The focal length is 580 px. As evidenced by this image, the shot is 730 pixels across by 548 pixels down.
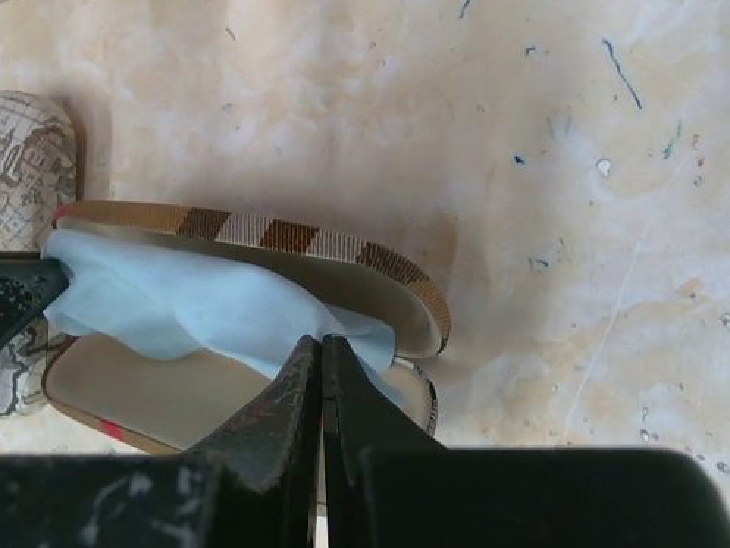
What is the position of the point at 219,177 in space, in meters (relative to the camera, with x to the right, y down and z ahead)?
(-0.062, -0.041, 0.242)

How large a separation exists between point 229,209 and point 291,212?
31mm

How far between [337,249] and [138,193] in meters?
0.146

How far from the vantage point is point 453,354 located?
20.2cm

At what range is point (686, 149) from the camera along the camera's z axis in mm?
170

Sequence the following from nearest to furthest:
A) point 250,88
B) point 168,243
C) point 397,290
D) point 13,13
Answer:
point 397,290 → point 168,243 → point 250,88 → point 13,13

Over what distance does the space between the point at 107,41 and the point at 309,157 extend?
0.423 ft

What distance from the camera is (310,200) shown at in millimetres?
224

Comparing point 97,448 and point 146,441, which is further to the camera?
point 97,448

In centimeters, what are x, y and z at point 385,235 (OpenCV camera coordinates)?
(0.7, -1.4, 21.1)

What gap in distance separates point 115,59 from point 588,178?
21.8 cm

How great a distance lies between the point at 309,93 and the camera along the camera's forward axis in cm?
22.2

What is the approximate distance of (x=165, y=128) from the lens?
25.4 cm

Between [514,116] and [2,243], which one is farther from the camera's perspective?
[2,243]

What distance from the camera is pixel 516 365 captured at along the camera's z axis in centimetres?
19.3

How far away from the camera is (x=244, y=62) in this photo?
235 mm

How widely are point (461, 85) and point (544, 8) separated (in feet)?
0.113

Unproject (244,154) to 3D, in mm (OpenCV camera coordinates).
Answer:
(-50, -49, 236)

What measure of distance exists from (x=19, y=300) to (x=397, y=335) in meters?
0.127

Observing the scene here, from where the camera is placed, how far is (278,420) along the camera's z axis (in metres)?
0.090

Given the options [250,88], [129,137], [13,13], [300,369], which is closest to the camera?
[300,369]

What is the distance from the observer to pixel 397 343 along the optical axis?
189 millimetres

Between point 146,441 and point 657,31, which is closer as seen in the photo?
point 657,31
